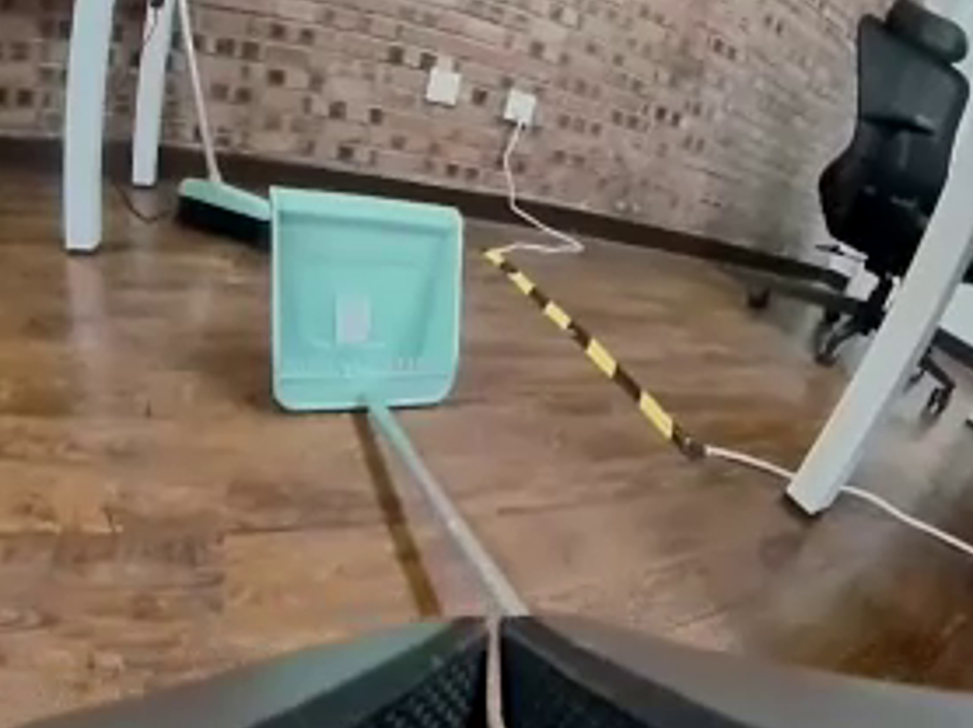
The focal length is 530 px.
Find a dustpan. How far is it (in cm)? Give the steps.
Position in the image: (358, 302)
Edges: (271, 299), (460, 299)
Apparent size = 460 − 271 = 189 px
True size ≈ 22.9 cm
Distance = focal length × true size ÷ apparent size = 530 × 22.9 ÷ 189 = 64.2 cm
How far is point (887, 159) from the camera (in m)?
1.212
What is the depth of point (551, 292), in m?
1.165
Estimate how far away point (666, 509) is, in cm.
57.1
